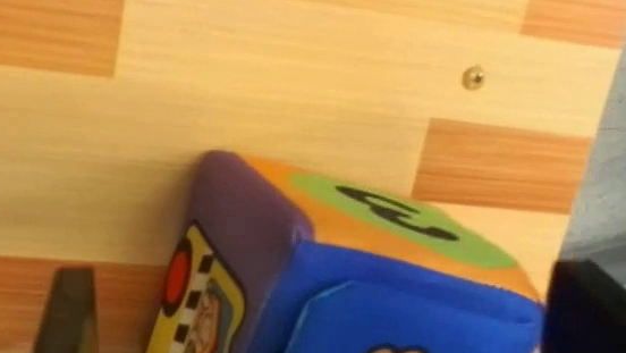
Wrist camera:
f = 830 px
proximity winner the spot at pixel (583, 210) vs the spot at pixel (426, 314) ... The spot at pixel (426, 314)
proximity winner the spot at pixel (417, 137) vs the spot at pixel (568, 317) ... The spot at pixel (568, 317)
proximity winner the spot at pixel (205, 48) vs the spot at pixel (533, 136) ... The spot at pixel (205, 48)
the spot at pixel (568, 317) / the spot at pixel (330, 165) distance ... 14.1 centimeters
